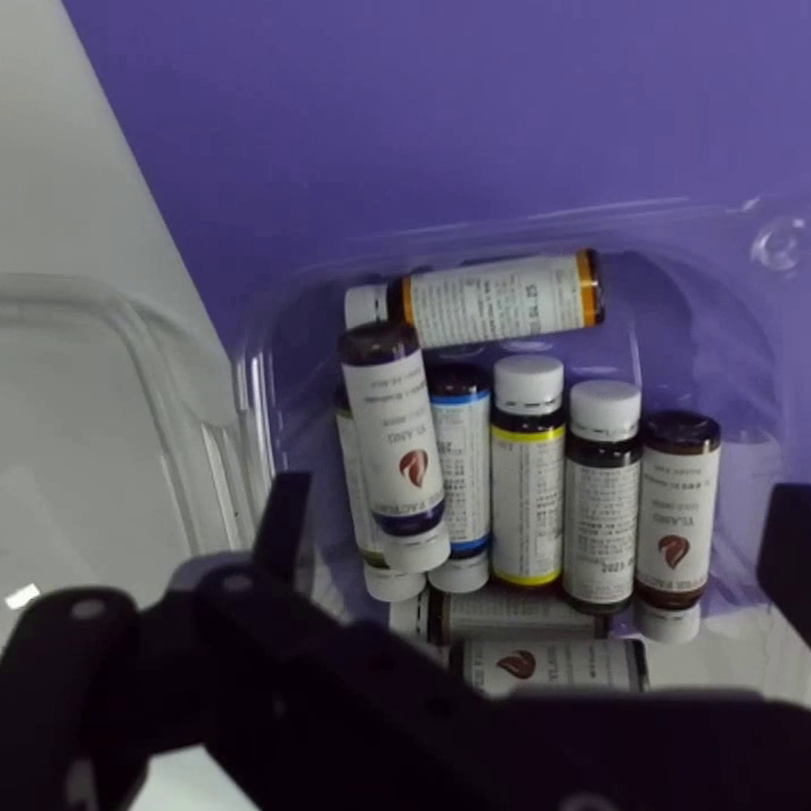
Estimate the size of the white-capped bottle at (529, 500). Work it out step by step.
True size ≈ 7.9 cm
Opposite edges: (529, 355), (529, 588)
Size in pixels = 588 - 355 = 233 px
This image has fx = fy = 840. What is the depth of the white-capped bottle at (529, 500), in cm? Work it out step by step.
Depth = focal length · true size / size in pixels = 840 · 7.9 / 233 = 28.5 cm
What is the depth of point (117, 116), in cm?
26.7
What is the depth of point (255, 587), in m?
0.11
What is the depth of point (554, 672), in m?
0.27
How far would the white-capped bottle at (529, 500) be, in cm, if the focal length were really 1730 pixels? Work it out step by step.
Depth = focal length · true size / size in pixels = 1730 · 7.9 / 233 = 58.7 cm
